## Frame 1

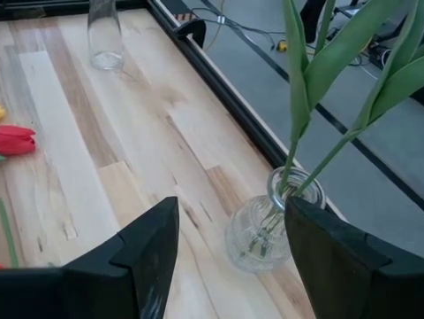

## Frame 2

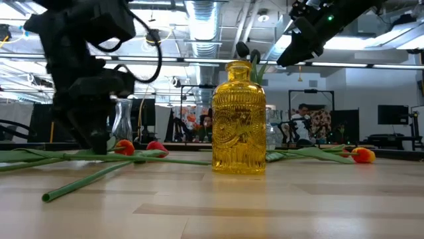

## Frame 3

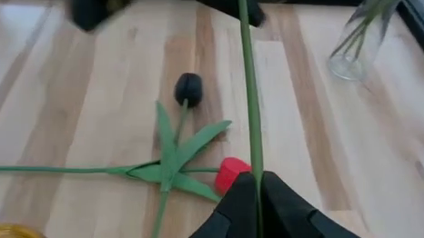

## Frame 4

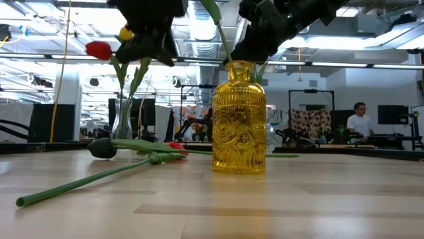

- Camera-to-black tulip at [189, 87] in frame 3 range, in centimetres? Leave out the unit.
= 34.9
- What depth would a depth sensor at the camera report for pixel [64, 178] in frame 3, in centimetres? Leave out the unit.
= 30.1
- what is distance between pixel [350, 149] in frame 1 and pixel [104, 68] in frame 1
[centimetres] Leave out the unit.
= 165.6
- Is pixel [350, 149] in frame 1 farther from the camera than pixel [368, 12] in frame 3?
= Yes
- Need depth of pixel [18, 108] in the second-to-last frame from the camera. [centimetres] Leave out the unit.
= 35.8
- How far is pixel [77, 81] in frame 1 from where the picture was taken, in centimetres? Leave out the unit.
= 44.9
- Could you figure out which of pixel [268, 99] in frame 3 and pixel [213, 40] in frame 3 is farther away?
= pixel [213, 40] in frame 3
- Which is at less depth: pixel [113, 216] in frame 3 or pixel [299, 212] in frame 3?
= pixel [299, 212] in frame 3
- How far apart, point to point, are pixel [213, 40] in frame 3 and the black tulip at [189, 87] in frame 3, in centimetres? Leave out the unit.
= 13.1
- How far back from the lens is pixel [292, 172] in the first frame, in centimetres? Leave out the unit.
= 24.8
